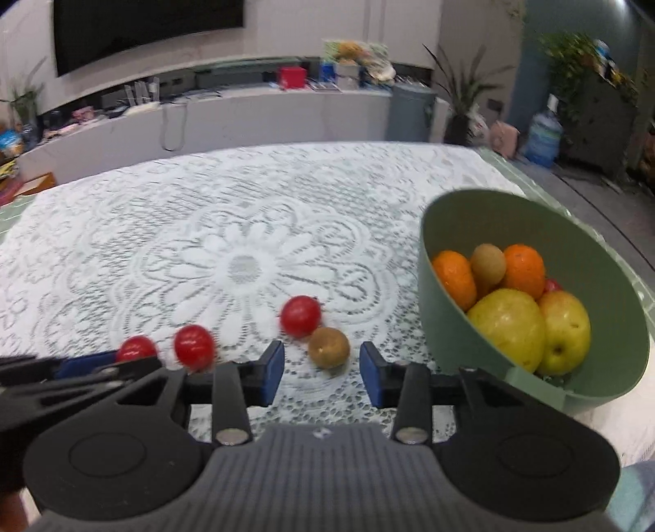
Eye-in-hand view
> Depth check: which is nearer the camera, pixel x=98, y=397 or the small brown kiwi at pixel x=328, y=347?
pixel x=98, y=397
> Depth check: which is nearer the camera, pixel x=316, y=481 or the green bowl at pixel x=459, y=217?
pixel x=316, y=481
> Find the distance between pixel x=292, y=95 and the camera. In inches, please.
55 inches
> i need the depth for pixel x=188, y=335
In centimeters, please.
18 centimeters
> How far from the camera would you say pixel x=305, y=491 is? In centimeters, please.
4 centimeters
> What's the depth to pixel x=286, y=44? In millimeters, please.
1392 millimeters
